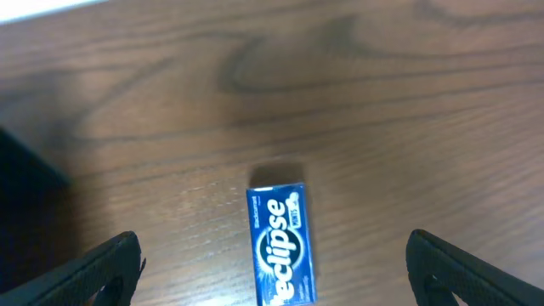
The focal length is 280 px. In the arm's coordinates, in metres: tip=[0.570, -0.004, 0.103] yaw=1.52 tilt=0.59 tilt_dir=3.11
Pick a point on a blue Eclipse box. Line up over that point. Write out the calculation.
Blue Eclipse box: pixel (276, 202)
Where the gripper would land: (271, 227)
Offset right in the picture: about 0.003 m
Offset up in the picture: about 0.016 m
Picture right, in the arm's axes = (cos(yaw), sin(yaw)) = (cos(1.52), sin(1.52)) = (0.051, 0.999)
Picture up, in the arm's axes = (-sin(yaw), cos(yaw)) = (-0.999, 0.051)
Move = offset right * picture right + offset up * picture up = 0.003 * (0.051, 0.999) + 0.016 * (-0.999, 0.051) = (-0.016, 0.004) m
Target = tip + move = (0.570, -0.004) + (-0.016, 0.004) = (0.554, 0.000) m
Distance to move = sqrt((-0.016)^2 + 0.004^2) = 0.016 m
Lined up before the move (within 0.02 m)? 0.016 < 0.02, so yes
